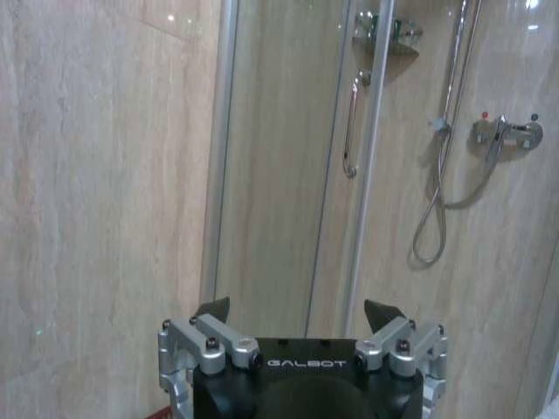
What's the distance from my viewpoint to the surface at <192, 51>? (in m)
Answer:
0.739
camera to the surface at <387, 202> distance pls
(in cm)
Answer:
128.3
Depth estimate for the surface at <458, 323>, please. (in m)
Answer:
1.105
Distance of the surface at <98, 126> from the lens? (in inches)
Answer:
24.4
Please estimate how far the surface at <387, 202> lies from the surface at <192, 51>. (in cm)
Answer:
93.4
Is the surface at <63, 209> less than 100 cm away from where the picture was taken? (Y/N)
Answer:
Y
